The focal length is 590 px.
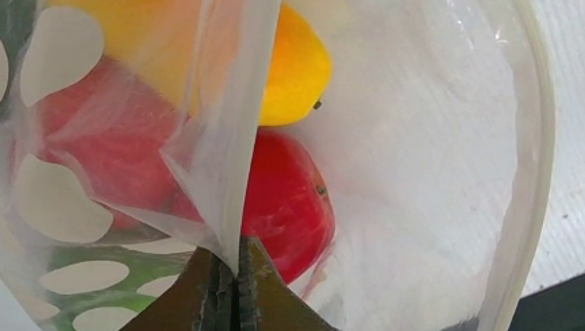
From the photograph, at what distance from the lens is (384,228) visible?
0.331 m

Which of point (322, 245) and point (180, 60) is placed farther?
point (322, 245)

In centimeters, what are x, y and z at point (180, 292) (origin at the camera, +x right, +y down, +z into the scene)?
(-2.0, 2.2, 10.0)

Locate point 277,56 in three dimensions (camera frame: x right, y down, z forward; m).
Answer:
(-0.008, -0.044, 0.237)

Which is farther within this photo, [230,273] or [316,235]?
[316,235]

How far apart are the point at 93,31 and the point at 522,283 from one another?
0.269m

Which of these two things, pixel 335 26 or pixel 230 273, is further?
pixel 335 26

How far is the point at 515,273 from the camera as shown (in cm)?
34.5

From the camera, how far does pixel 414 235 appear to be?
13.13 inches

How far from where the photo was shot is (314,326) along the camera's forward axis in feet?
0.290

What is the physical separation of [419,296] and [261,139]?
5.86 inches

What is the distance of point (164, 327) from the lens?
84 mm

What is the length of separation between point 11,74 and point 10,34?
17 mm

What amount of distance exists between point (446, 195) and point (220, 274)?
23.2 centimetres

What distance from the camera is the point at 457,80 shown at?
29.5 centimetres

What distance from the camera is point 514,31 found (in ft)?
0.933

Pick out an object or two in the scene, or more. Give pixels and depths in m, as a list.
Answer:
- red apple (287, 204): 0.258 m

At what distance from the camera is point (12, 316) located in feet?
1.158
